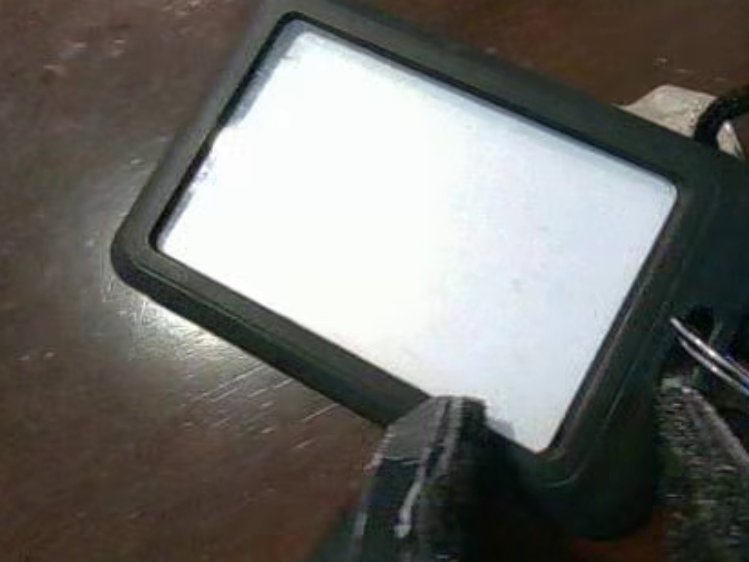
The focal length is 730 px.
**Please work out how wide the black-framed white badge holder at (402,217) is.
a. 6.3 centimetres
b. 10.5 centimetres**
a

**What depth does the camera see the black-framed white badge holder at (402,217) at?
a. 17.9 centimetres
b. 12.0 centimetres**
b

